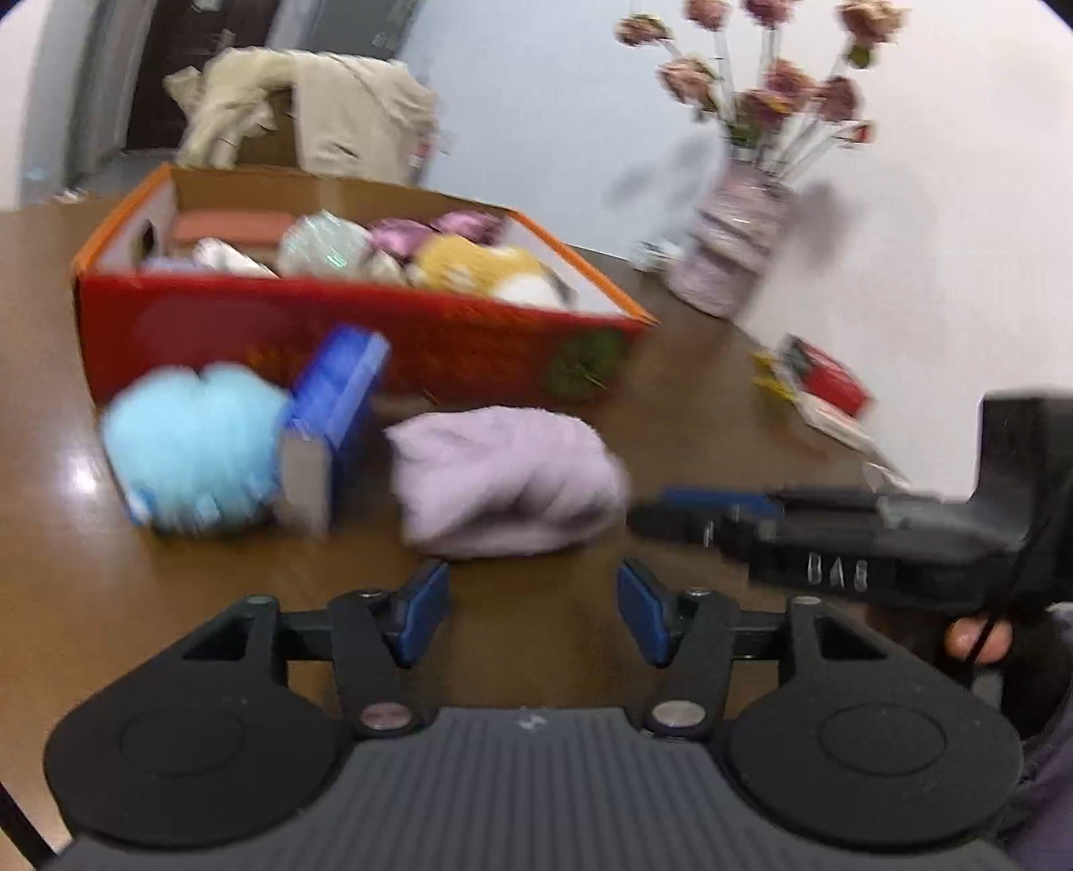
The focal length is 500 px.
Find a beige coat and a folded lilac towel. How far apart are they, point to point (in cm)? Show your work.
Beige coat: pixel (314, 113), depth ≈ 78.0 cm
Folded lilac towel: pixel (507, 483), depth ≈ 17.6 cm
Difference in the image plane ≈ 82.0 cm
Depth difference = 78.0 - 17.6 = 60.4 cm
Total distance = sqrt(difference in the image plane^2 + depth difference^2) = sqrt(82.0^2 + 60.4^2) = 101.8 cm
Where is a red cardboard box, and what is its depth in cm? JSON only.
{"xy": [447, 346], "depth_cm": 25.6}
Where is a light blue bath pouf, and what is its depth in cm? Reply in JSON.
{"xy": [191, 445], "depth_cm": 14.6}
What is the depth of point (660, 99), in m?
0.838
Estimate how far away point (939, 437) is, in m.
0.508
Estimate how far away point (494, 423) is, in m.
0.189
